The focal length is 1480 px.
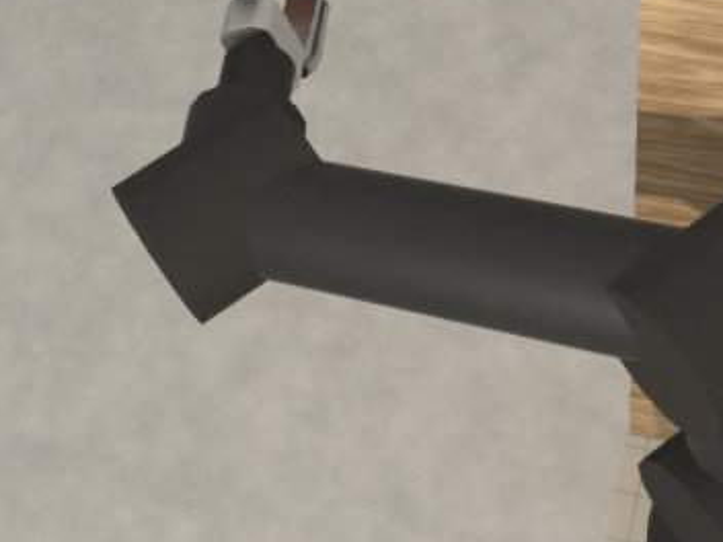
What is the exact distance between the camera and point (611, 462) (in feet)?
6.31

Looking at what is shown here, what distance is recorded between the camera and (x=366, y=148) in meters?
2.21

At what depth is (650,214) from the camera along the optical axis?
1.00 metres

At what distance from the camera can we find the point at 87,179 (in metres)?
2.25

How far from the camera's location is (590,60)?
7.299ft

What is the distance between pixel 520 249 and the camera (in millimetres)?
825

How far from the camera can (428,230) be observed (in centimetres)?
84.6

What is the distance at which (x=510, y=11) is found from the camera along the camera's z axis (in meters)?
2.29
